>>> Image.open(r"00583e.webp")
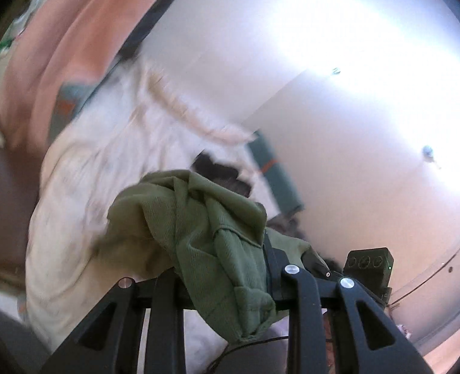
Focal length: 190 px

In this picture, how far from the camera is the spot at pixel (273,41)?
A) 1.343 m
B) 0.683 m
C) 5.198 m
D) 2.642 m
A) 1.343 m
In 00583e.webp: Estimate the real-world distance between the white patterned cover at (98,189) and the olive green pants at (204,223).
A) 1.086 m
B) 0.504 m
B) 0.504 m
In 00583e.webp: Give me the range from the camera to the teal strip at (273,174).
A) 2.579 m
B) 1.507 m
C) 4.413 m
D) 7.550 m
B) 1.507 m
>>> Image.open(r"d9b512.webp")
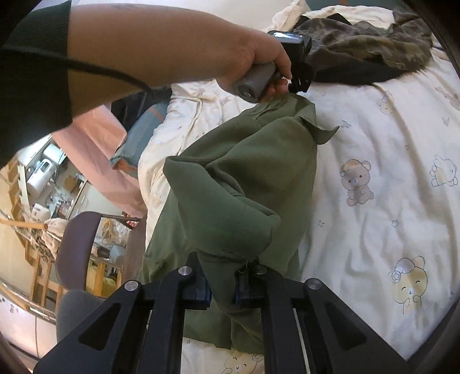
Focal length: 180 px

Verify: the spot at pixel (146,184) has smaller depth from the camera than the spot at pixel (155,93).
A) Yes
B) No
A) Yes
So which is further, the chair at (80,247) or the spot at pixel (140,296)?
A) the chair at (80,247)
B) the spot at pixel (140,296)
A) the chair at (80,247)
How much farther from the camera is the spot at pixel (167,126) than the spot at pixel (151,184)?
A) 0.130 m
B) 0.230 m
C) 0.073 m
A) 0.130 m
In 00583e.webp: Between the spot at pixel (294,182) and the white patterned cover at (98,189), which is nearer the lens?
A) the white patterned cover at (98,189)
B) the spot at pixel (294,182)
A) the white patterned cover at (98,189)
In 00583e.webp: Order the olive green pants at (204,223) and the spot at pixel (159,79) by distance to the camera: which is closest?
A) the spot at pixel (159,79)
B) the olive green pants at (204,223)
B) the olive green pants at (204,223)
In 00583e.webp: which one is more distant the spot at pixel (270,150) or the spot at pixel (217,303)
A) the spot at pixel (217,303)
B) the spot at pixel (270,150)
B) the spot at pixel (270,150)
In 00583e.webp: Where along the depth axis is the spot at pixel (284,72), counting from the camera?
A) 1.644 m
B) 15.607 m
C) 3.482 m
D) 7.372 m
A) 1.644 m
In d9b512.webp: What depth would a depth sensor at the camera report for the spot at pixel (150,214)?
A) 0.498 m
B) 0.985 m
A) 0.498 m
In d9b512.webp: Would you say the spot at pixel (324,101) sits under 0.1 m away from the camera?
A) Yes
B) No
B) No
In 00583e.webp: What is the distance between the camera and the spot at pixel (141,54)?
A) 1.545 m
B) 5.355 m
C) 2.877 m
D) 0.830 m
D) 0.830 m
